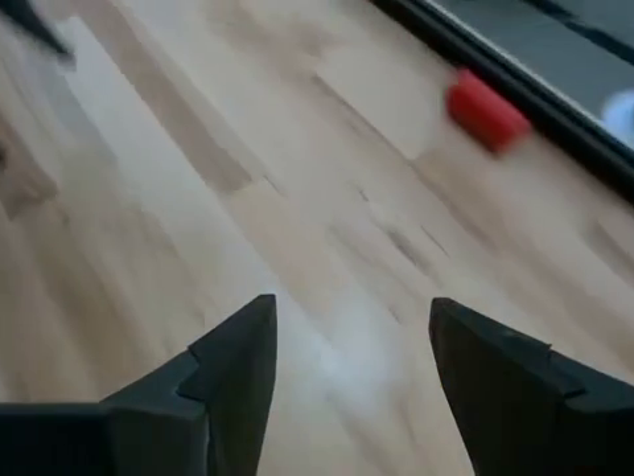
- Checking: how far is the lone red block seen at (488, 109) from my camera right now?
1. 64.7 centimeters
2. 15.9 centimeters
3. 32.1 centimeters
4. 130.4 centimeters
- 3
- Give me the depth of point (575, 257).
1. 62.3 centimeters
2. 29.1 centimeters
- 2
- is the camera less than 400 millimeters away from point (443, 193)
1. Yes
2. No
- 1
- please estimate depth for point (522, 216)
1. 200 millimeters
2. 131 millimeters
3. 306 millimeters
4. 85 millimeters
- 3
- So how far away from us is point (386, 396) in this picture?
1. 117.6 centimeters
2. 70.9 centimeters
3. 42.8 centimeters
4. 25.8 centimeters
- 4
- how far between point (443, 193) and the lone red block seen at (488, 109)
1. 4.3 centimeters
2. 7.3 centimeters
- 2
